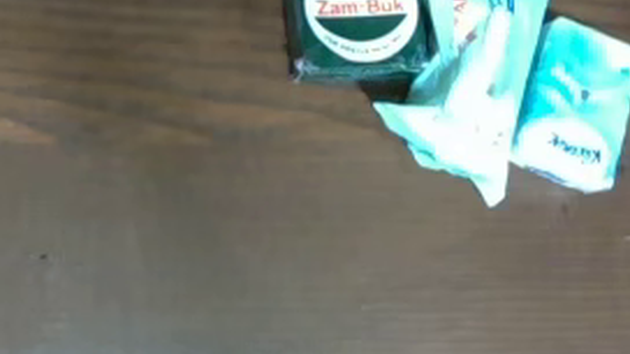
Which way must the dark green Zam-Buk tin seen at <360, 26> move to reach the packet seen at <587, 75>, left or right? Right
If the fingers spread to 30 mm, is the packet too wide for them? (yes/no) Yes
